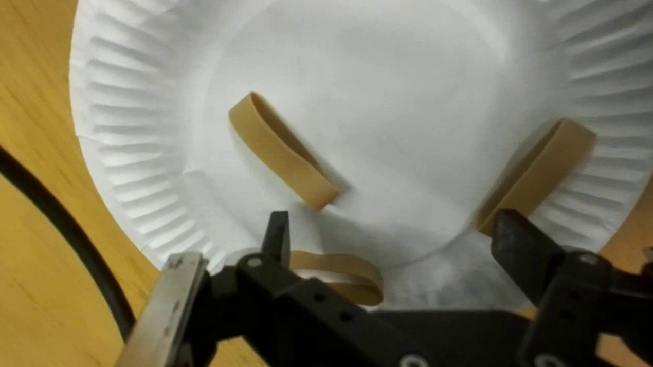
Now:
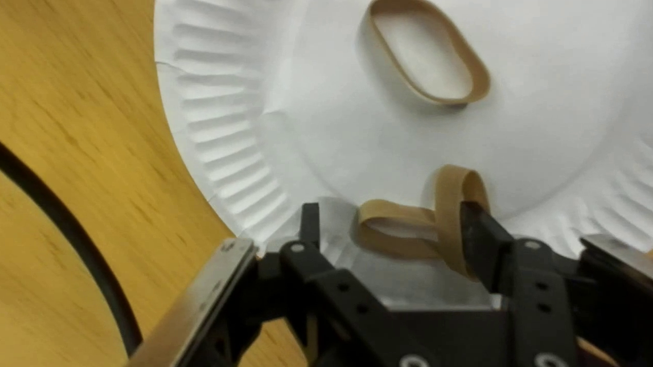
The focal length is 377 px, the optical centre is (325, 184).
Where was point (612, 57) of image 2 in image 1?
[474, 128]
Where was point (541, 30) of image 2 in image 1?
[412, 95]
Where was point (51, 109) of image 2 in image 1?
out of view
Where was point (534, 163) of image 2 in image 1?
[410, 211]
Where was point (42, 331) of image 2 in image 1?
out of view
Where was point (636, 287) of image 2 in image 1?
on the gripper
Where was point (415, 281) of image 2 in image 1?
hidden
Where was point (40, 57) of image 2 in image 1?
out of view
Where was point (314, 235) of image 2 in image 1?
on the gripper
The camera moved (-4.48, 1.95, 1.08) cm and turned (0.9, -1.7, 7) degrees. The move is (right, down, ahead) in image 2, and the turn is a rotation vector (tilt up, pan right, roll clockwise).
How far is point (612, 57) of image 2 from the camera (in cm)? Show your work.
Same point in image 1: (474, 128)
Lens distortion: small
With the camera's turn undone = (474, 128) rotated by (-0.9, 1.7, -7) degrees = (479, 115)
Parallax in x = 479 - 612 = -133 px
Pixels from centre = 479 - 325 = 154 px
Depth = (focal length * move right - pixels from centre * move ahead) / parallax = (377 * (-4.48) - 154 * 1.08) / (-133) = (-1688.96 - 166.32) / (-133) = -1855.28 / (-133) = 13.9 cm
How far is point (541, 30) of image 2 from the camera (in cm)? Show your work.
Same point in image 1: (412, 95)
Lens distortion: small
With the camera's turn undone = (412, 95) rotated by (-0.9, 1.7, -7) degrees = (412, 90)
Parallax in x = 412 - 541 = -129 px
Pixels from centre = 412 - 325 = 87 px
Depth = (focal length * move right - pixels from centre * move ahead) / parallax = (377 * (-4.48) - 87 * 1.08) / (-129) = (-1688.96 - 93.96) / (-129) = -1782.92 / (-129) = 13.8 cm
